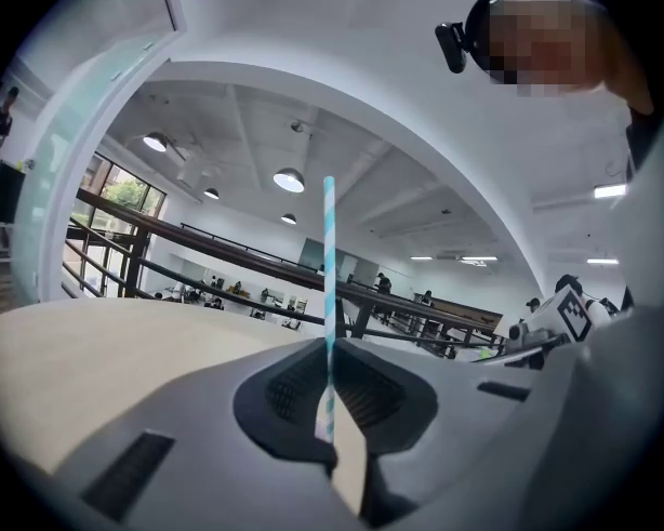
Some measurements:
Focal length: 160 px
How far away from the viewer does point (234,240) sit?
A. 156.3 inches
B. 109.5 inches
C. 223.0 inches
C
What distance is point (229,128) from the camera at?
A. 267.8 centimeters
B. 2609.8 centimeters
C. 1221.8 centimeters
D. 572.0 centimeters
A
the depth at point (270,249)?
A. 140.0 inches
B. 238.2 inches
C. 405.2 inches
B
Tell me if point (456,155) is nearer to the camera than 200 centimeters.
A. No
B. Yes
B
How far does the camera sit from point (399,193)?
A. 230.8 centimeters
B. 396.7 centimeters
B
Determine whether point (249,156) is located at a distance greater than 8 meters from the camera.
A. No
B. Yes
A
